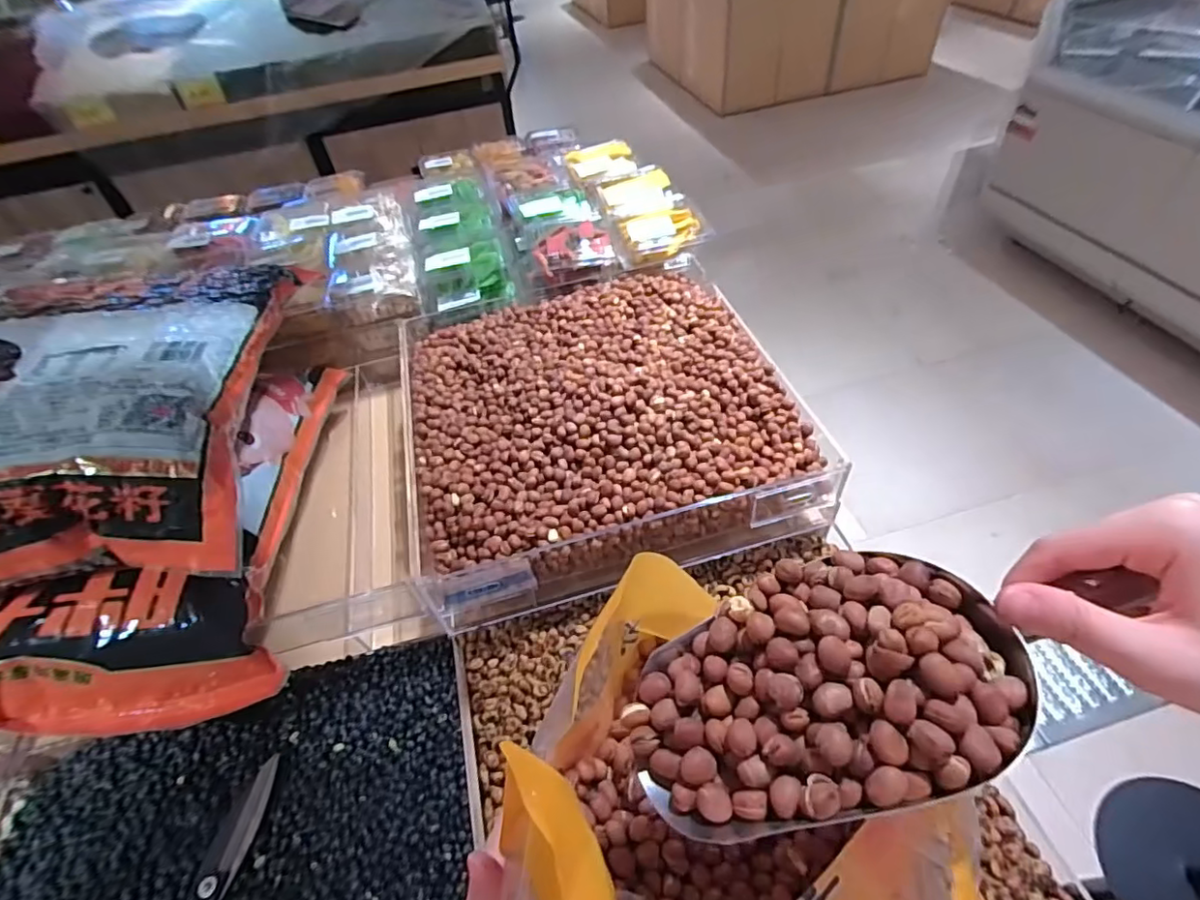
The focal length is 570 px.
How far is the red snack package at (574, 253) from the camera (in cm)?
77.4
